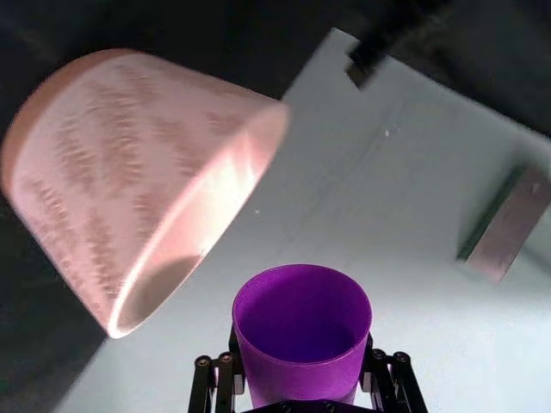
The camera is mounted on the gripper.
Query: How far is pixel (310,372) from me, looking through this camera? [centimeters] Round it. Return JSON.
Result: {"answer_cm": 11}
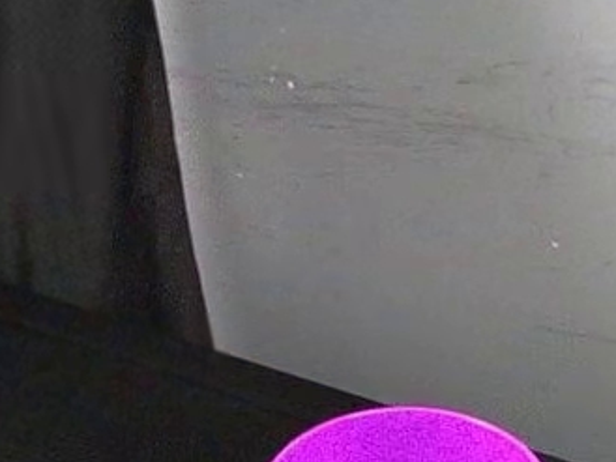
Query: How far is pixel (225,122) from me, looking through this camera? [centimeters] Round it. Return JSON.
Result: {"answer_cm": 93}
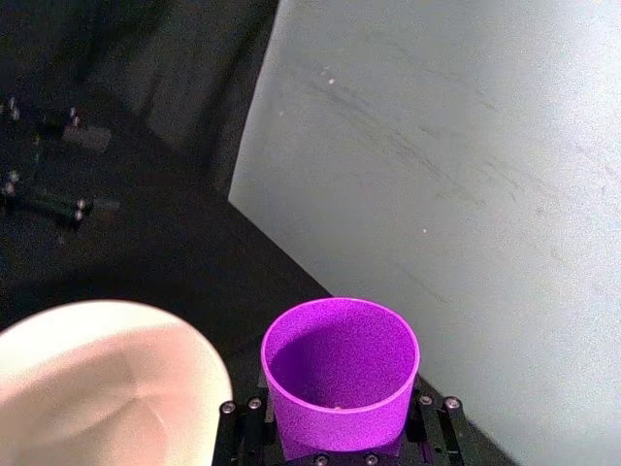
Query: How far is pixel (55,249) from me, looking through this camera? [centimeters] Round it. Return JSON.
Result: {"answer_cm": 37}
